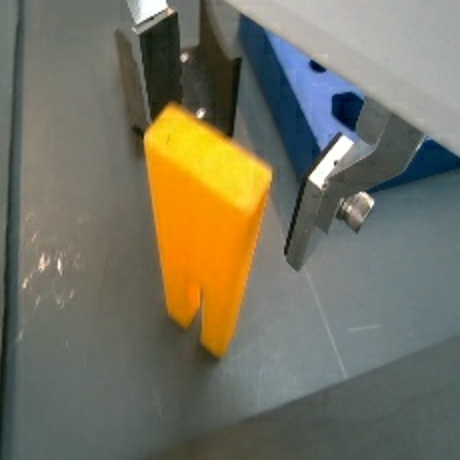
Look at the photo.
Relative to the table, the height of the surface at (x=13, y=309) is 0.0 centimeters.
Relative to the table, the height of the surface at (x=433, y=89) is 20.6 centimeters.
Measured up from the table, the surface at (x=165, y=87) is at 14.8 centimeters.
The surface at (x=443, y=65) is 21.0 centimeters above the table.
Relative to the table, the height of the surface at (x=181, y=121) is 15.0 centimeters.
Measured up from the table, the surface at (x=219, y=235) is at 12.8 centimeters.
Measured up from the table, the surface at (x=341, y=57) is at 20.2 centimeters.
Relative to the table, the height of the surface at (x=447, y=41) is 21.3 centimeters.
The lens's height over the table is 24.5 centimeters.
